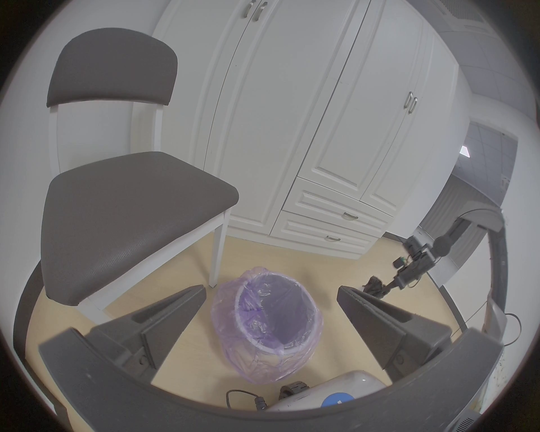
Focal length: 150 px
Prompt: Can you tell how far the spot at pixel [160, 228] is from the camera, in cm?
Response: I'd estimate 17.0 cm.

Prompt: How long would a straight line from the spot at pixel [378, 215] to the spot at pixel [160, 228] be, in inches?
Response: The distance is about 41.0 in.

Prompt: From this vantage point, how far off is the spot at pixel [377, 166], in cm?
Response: That's 61.6 cm.

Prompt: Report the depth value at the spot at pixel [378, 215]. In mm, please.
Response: Estimated at 792 mm.

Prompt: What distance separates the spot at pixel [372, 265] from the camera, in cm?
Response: Maybe 106.2 cm.

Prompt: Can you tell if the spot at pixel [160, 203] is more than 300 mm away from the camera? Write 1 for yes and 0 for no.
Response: 0

